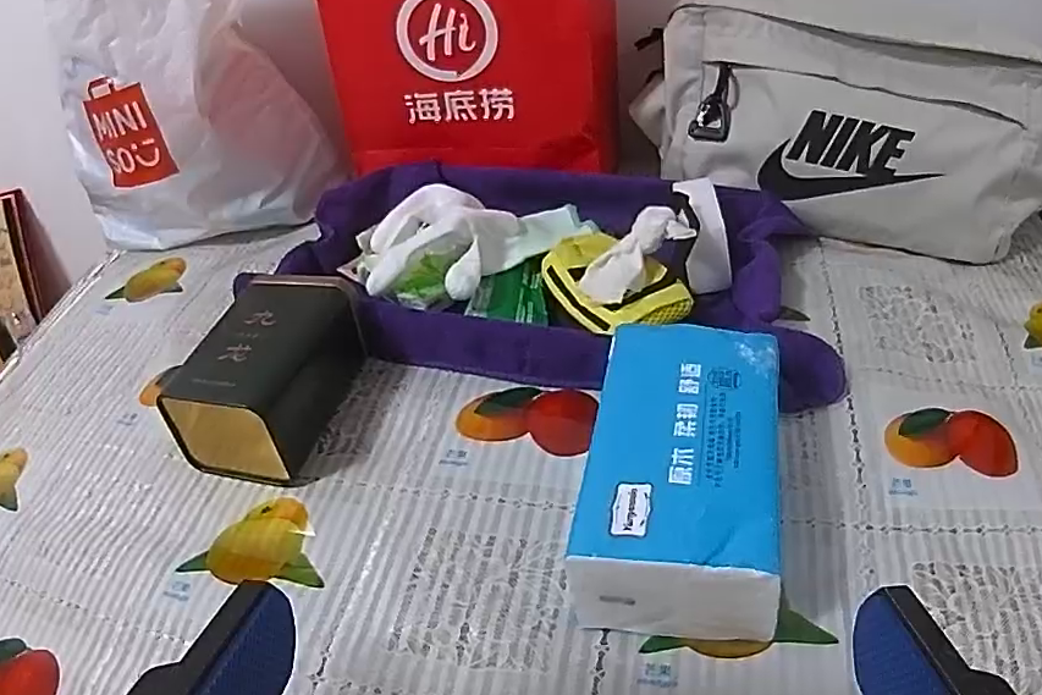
Q: If a horizontal line swept up the image from its bottom edge, which would it touch first, the green packet near (508, 296) or the blue tissue pack?
A: the blue tissue pack
Q: If air were blown at the dark box near (251, 400) from the outside inward toward the photo's middle, which way would the dark box near (251, 400) be pushed, left or right?
A: right
Q: If depth keying removed only the more distant of the green packet near (508, 296) and the blue tissue pack, would the blue tissue pack stay in the picture?
A: yes
Q: If I pad the canvas so the dark box near (251, 400) ends up centred, which side needs no padding, right or left?
A: right
Q: If the wrist camera rolled 180 degrees about its lens axis, on which side of the blue tissue pack would the green packet near (508, 296) appear, right or left?
A: right
Q: If a level laser beam moves downward across the image from its top, which of the blue tissue pack or the green packet near (508, 296) does it cross first?
A: the green packet
